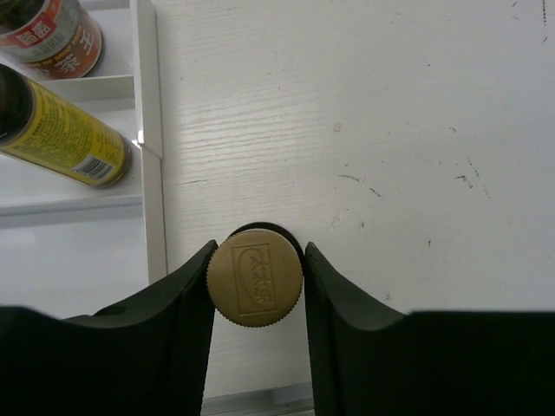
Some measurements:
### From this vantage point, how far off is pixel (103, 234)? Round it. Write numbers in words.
Twenty-four centimetres.

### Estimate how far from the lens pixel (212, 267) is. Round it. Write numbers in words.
Ten centimetres.

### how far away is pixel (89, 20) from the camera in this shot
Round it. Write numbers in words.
Twenty-three centimetres.

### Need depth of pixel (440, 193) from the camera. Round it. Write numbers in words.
Twenty-five centimetres.

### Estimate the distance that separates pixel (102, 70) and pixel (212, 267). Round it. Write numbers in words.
Twenty-three centimetres.

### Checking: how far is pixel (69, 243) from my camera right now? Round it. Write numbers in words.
Twenty-four centimetres.

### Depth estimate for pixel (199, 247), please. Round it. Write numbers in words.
Twenty-five centimetres.

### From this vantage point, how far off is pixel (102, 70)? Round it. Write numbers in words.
Twenty-five centimetres.

